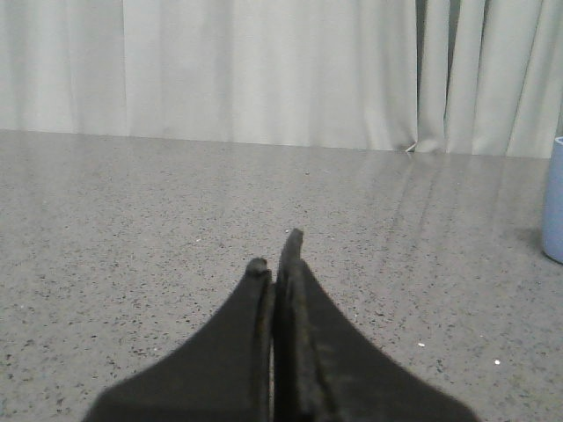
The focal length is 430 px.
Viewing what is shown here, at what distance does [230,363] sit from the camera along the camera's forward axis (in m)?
0.065

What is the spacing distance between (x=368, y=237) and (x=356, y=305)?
12.4 cm

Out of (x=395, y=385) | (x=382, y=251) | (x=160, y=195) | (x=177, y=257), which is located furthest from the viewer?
(x=160, y=195)

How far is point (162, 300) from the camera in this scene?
0.296 metres

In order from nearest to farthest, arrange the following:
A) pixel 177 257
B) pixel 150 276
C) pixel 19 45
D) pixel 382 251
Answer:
pixel 150 276
pixel 177 257
pixel 382 251
pixel 19 45

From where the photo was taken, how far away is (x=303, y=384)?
0.216ft

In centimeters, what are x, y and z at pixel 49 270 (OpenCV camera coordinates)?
(-17.3, 5.9, 32.4)

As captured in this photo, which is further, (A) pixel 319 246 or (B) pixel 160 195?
(B) pixel 160 195

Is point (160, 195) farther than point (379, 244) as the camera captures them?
Yes

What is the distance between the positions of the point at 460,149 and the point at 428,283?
0.544 m

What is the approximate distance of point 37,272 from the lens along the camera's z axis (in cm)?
32.0

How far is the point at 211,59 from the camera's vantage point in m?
0.733

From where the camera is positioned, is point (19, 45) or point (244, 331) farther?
point (19, 45)

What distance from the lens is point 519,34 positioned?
0.748m

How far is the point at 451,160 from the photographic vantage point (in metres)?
0.757

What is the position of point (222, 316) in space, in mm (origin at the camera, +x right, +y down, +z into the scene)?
(-12, 24, 83)

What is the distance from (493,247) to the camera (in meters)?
0.417

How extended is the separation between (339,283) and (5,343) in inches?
8.60

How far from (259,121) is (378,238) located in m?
0.421

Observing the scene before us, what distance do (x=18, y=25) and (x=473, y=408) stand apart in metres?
0.803

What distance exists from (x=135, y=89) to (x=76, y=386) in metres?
0.607

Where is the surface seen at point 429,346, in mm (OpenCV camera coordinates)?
(91, 96, 268)

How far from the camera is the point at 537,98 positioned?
79.1 centimetres
